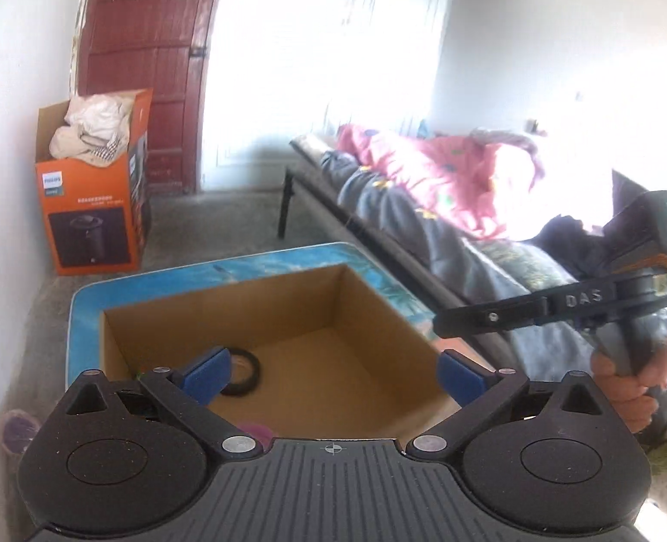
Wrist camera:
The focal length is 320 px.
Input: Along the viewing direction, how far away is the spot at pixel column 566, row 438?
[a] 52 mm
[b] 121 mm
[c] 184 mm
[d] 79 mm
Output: [a]
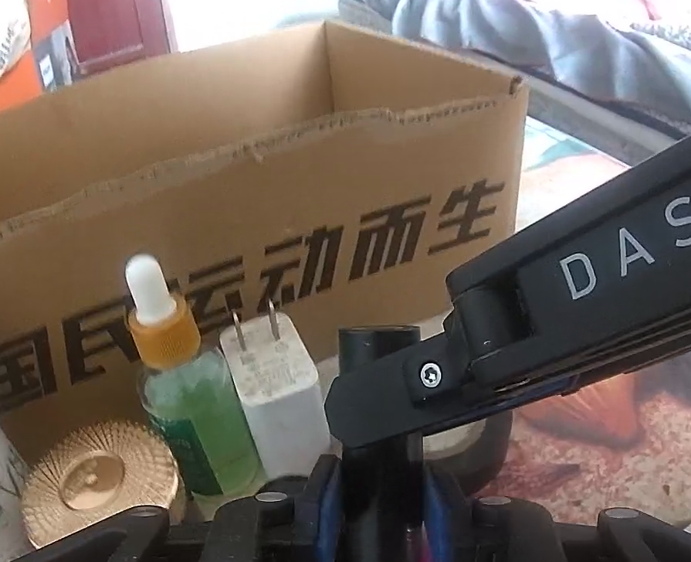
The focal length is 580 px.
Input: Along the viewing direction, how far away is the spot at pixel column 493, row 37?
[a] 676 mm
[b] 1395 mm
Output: [a]
